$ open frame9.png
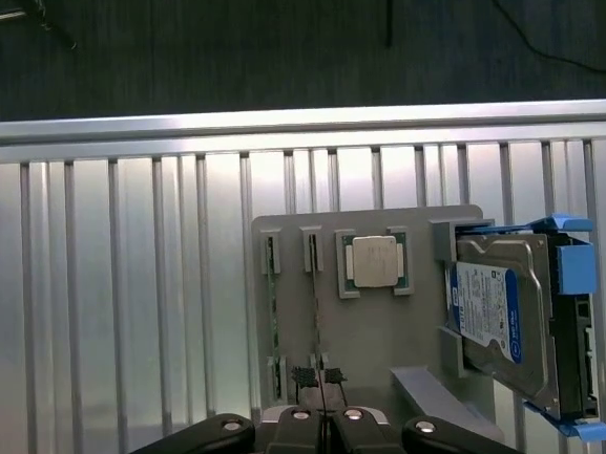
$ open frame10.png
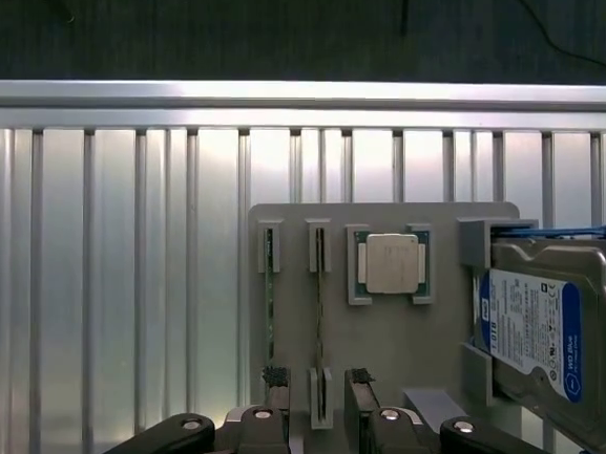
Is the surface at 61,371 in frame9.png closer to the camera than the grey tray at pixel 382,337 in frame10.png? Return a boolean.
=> false
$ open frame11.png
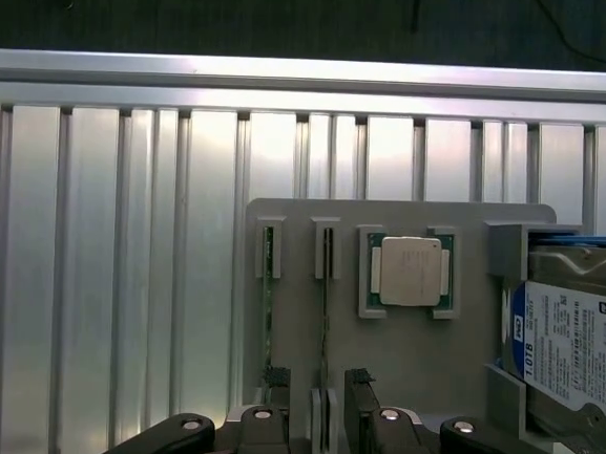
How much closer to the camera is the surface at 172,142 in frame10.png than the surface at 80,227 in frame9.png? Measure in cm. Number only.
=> 5.0
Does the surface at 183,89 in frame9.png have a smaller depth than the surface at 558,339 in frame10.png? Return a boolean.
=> false
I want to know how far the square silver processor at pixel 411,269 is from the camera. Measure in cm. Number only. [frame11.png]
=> 25.9
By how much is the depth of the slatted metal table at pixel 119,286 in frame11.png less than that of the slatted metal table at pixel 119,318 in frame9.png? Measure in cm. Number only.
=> 9.1
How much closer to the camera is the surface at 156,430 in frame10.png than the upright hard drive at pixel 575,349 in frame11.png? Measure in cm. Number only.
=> 10.6
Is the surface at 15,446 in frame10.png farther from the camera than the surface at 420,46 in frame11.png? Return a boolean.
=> false
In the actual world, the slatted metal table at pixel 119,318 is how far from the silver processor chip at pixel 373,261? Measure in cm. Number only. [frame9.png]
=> 23.0
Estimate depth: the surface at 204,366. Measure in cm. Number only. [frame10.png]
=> 31.5
